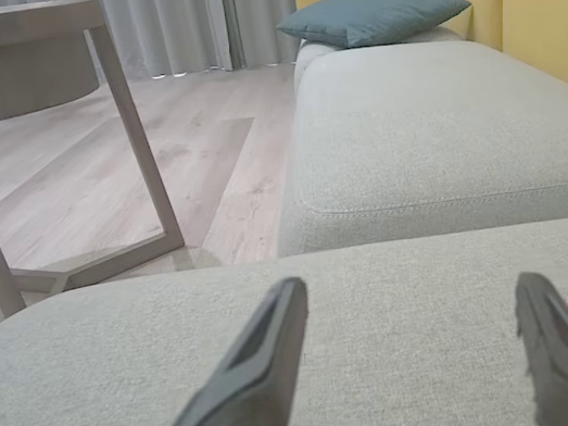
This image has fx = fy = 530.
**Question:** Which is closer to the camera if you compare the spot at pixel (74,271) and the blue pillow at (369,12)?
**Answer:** Looks like the spot at pixel (74,271).

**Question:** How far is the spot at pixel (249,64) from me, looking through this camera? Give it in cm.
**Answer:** 375.3 cm from the camera.

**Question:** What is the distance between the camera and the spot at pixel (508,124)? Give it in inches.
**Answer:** Estimated at 27.8 in.

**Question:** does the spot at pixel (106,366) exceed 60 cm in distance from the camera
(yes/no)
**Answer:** No

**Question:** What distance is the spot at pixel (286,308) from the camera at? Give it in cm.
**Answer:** Maybe 9.4 cm.

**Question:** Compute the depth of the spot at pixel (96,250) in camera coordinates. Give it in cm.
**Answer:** 144.9 cm, roughly.

